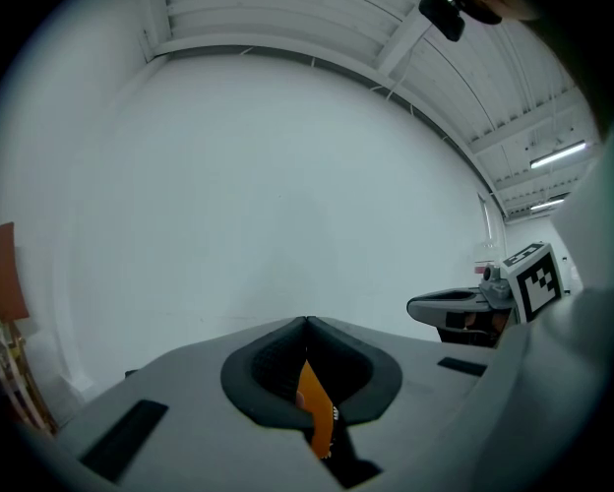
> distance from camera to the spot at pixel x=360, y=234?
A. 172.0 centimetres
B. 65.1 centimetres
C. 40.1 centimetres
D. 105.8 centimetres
B. 65.1 centimetres
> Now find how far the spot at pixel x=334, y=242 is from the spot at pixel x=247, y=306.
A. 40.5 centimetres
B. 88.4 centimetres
A. 40.5 centimetres
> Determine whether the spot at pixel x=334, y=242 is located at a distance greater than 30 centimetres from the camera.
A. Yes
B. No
A. Yes
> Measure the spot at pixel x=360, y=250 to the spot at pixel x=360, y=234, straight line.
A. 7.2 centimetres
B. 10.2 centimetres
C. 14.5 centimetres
A. 7.2 centimetres
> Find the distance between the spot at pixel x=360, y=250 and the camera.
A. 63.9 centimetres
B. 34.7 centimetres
A. 63.9 centimetres
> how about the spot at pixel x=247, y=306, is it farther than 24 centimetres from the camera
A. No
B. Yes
B. Yes
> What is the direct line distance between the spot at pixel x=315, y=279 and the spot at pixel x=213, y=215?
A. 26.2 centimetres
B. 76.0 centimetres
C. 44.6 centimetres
C. 44.6 centimetres
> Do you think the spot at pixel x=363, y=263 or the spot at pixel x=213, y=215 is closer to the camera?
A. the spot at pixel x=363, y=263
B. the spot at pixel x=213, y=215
B. the spot at pixel x=213, y=215
